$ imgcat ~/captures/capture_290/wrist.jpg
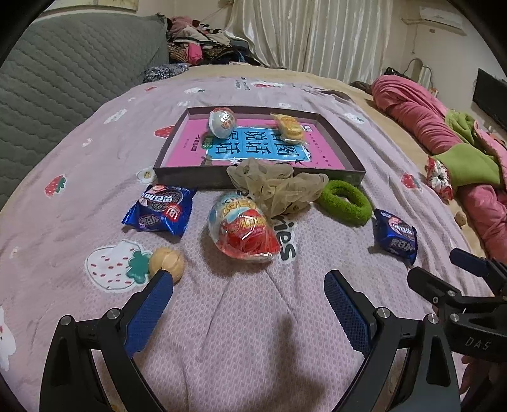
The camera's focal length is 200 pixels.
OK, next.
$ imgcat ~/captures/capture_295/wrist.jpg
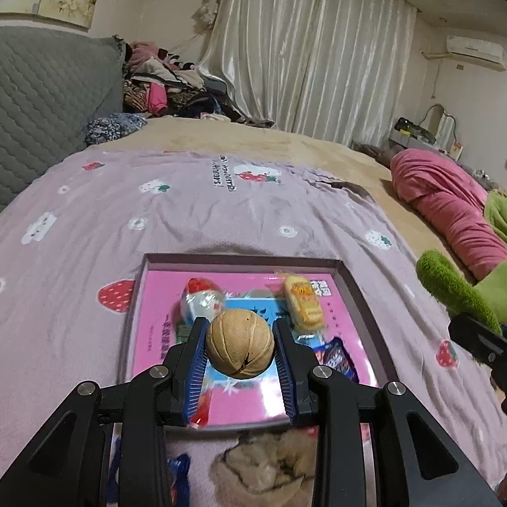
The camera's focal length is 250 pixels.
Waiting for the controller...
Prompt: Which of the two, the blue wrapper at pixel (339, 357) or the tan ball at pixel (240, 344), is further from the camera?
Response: blue wrapper

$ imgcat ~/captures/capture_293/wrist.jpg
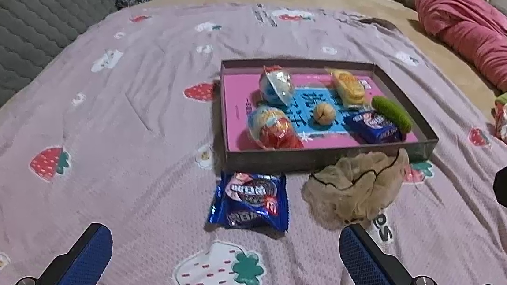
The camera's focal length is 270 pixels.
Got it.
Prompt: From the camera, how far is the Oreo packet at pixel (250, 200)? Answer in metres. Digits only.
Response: 0.254

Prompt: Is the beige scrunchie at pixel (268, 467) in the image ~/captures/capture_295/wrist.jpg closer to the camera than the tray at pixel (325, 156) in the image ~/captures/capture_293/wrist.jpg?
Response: yes

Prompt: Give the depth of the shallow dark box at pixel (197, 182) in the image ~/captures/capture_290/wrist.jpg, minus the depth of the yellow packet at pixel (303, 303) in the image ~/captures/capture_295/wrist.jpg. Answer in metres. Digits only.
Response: -0.054

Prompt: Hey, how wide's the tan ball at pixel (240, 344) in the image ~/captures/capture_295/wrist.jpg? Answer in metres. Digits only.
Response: 0.029

